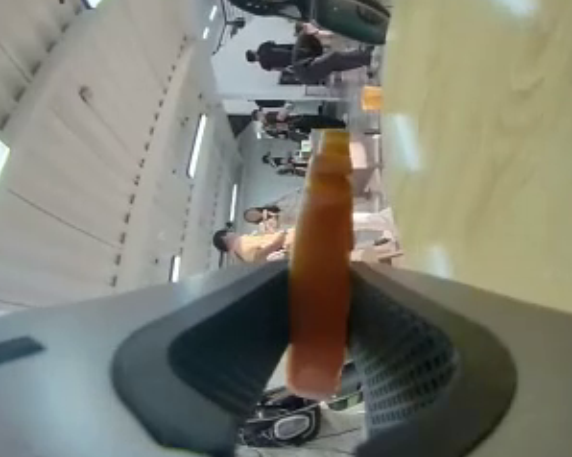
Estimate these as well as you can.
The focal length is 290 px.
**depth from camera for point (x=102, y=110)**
2.55 m

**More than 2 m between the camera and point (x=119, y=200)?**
yes

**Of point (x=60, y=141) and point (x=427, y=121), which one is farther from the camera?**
point (x=60, y=141)

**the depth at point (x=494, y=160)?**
0.25 m

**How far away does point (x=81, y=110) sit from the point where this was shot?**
2.25 m

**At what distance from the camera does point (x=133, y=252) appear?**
3.34 m

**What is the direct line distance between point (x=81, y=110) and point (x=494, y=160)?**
3.04 m

